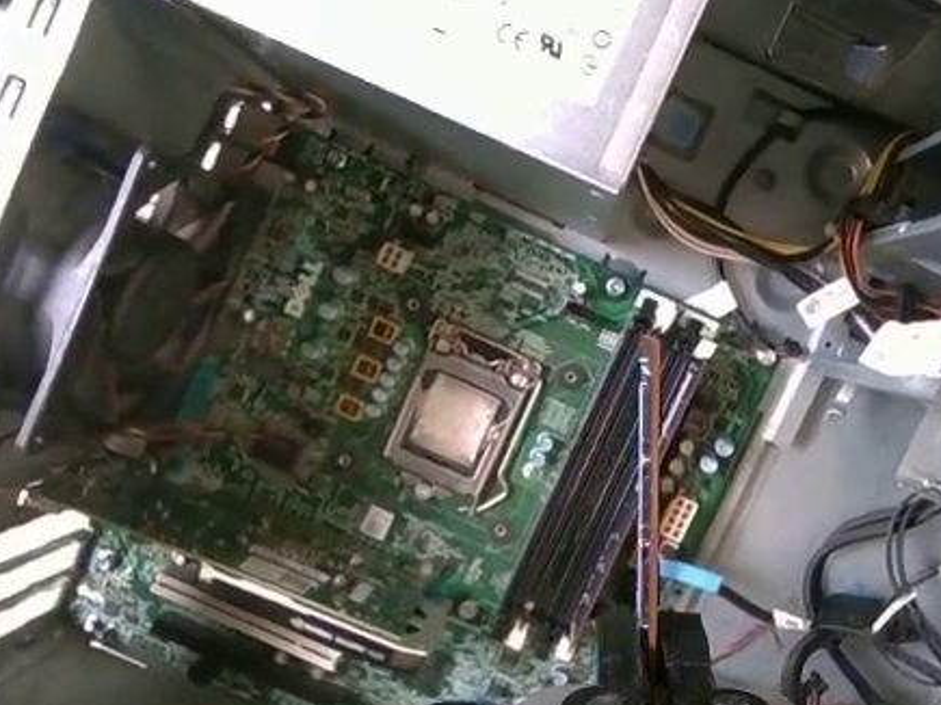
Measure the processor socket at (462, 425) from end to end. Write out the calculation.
Real span ≈ 6.6 cm
Opposite edges: (439, 486), (494, 345)
Span in the image = √((494 - 439)² + (486 - 345)²) = 151 px
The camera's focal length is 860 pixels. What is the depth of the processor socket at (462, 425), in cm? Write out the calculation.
Depth = focal length × real span / span in the image = 860 × 6.6 / 151 = 37.6 cm
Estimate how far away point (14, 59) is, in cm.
20.8
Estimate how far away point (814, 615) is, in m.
0.389
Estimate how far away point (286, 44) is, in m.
0.224
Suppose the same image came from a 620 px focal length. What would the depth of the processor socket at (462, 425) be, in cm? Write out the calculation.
Depth = focal length × real span / span in the image = 620 × 6.6 / 151 = 27.1 cm
